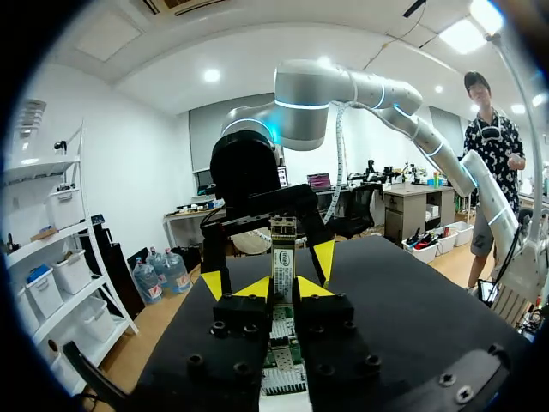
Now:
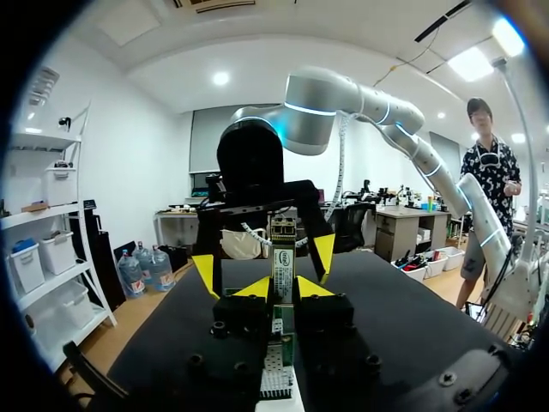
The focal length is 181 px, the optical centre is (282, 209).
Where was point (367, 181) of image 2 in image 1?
[371, 161]
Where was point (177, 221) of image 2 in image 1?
[187, 222]
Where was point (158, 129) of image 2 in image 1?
[155, 134]
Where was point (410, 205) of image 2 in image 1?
[416, 182]
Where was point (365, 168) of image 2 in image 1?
[368, 147]
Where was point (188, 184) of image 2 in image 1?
[193, 183]
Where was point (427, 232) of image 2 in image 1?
[436, 208]
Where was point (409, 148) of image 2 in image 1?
[409, 129]
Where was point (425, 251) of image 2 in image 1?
[434, 227]
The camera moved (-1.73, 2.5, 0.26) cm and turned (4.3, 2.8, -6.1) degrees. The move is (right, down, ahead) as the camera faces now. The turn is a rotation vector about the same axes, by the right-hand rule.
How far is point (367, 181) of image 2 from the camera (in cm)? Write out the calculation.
Match in image 1: (371, 161)
Lens distortion: too large to triangulate
Depth by eye ≈ 221.4 cm
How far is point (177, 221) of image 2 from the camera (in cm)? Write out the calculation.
Match in image 1: (187, 222)
Lens distortion: too large to triangulate
Depth by eye ≈ 289.2 cm
